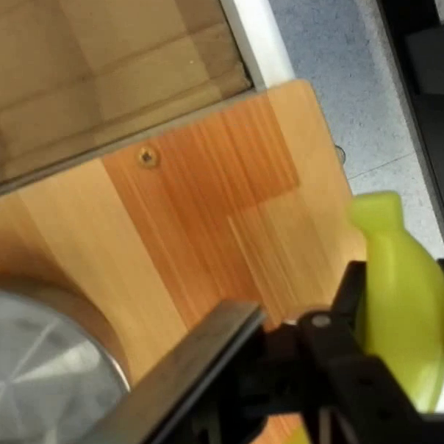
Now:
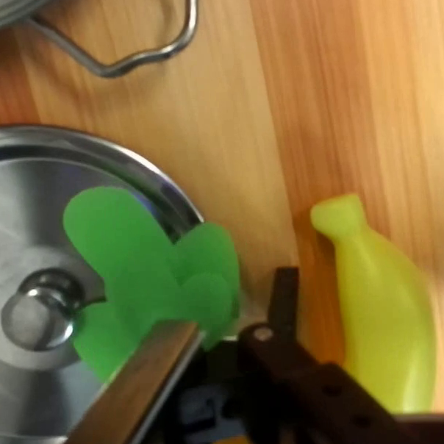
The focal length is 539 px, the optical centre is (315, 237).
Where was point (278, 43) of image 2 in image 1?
hidden
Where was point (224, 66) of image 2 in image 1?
hidden
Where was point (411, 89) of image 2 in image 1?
hidden
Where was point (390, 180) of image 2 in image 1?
out of view
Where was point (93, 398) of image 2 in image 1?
on the gripper
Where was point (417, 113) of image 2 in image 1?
hidden
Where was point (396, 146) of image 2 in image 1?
out of view
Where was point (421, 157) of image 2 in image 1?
out of view
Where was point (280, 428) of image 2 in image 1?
on the gripper
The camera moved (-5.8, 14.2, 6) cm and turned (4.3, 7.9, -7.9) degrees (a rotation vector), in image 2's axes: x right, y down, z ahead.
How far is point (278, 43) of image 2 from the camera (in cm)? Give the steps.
In image 1: hidden, so can't triangulate
Depth by eye: about 15.7 cm
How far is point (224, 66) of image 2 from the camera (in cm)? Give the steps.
In image 1: hidden, so can't triangulate
Depth by eye: about 15.5 cm
